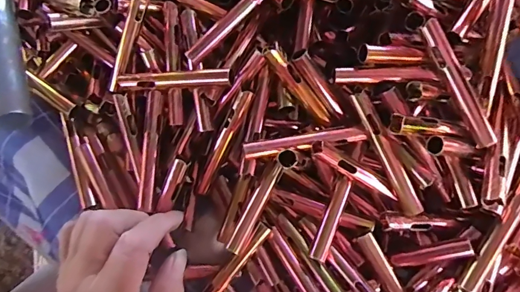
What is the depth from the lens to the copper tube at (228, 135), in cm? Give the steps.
Edges: (249, 91), (199, 194)
Real size across the view ≈ 8.0 cm
Apparent size = sqrt((249 - 199)^2 + (194 - 91)^2) = 114 px
Focal length ≈ 410 px
Distance = focal length * real size / apparent size = 410 * 8.0 / 114 = 28.8 cm
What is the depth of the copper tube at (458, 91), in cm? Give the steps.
Edges: (425, 22), (489, 147)
Real size across the view ≈ 8.5 cm
Apparent size = sqrt((489 - 425)^2 + (147 - 22)^2) = 140 px
Distance = focal length * real size / apparent size = 410 * 8.5 / 140 = 24.9 cm
